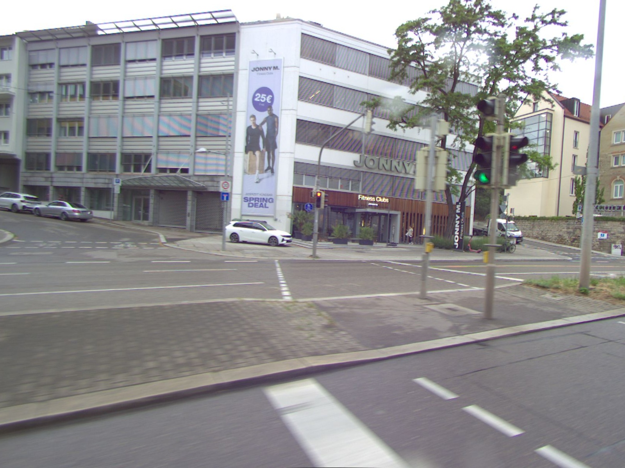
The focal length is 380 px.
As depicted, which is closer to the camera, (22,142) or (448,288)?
(448,288)

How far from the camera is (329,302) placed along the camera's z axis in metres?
7.20

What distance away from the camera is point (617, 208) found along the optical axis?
38.3 m

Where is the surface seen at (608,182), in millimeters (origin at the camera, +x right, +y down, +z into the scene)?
(39110, -6567, 48502)

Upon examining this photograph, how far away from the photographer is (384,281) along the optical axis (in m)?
10.5

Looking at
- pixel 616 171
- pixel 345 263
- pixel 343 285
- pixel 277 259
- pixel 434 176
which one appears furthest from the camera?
pixel 616 171

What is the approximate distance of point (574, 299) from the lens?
828cm

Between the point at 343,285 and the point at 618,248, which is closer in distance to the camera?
the point at 343,285

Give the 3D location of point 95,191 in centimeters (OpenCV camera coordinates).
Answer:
(-2106, -400, 3902)

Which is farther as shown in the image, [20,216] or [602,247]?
[602,247]

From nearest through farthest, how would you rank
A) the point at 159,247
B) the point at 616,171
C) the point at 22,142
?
the point at 159,247 < the point at 22,142 < the point at 616,171

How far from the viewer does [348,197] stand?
33.1 meters

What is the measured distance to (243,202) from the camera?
32147 mm

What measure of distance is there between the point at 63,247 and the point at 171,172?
1468 centimetres

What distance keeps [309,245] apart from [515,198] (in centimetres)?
3925

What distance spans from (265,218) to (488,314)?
26.0 meters

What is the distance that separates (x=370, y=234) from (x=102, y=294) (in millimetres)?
21768

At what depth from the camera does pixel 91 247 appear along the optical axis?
18.5 metres

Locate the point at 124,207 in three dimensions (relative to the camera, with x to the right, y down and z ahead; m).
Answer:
(-17.72, -2.42, 37.64)

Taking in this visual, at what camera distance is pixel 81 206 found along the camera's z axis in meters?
32.3

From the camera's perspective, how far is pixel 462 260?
20.1 meters

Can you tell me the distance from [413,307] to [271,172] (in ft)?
84.2

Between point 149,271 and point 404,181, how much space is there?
27.7m
